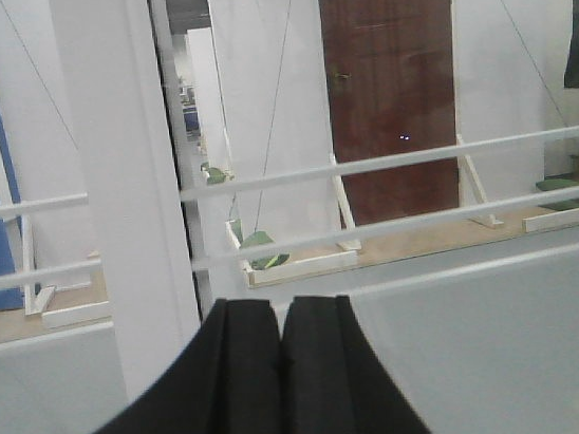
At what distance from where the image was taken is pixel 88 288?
1.625 ft

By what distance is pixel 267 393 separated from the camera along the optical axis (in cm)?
8.8

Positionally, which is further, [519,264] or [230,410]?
[519,264]

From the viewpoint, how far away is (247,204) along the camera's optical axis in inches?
20.77

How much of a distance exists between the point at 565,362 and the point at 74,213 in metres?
0.56

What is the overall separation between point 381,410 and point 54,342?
556mm

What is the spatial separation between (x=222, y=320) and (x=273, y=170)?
40.9 cm

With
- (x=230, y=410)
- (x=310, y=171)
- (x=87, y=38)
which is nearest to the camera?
(x=230, y=410)

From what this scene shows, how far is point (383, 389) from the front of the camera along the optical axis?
88 millimetres

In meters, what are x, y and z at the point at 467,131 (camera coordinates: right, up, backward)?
(0.174, 0.084, -0.515)

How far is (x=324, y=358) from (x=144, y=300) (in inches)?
16.29

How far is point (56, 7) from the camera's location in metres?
0.41

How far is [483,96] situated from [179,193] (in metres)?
0.31

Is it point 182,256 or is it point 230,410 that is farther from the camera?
point 182,256

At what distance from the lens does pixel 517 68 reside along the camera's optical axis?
1.695 ft

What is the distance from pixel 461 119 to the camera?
507 mm

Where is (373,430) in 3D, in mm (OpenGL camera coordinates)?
(12, -31, -77)

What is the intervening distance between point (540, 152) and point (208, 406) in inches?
21.36

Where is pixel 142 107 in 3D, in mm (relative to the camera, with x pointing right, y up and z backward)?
(-125, 93, -442)

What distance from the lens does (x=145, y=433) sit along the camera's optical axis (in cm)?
7.3

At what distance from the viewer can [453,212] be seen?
1.730 feet

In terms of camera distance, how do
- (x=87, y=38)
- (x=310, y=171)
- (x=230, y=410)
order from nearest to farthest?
(x=230, y=410)
(x=87, y=38)
(x=310, y=171)

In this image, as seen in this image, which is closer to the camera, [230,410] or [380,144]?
[230,410]
